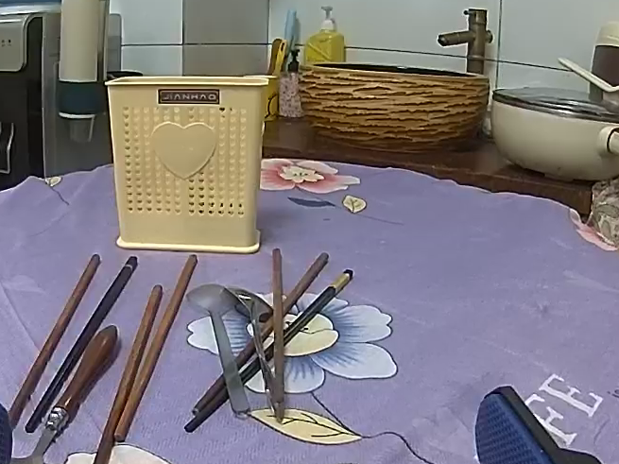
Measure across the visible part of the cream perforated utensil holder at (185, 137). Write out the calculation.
Actual size ≈ 13.1 cm
Edges: (114, 164), (260, 164)
Size in pixels = 260 − 114 = 146 px
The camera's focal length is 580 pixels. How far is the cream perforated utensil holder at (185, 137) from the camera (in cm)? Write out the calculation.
Depth = focal length × actual size / size in pixels = 580 × 13.1 / 146 = 52.0 cm
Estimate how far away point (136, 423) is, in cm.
29.2
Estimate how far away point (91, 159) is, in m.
1.178
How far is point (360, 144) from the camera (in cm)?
103.1
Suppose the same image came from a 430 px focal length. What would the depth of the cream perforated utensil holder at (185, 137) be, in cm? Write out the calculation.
Depth = focal length × actual size / size in pixels = 430 × 13.1 / 146 = 38.6 cm
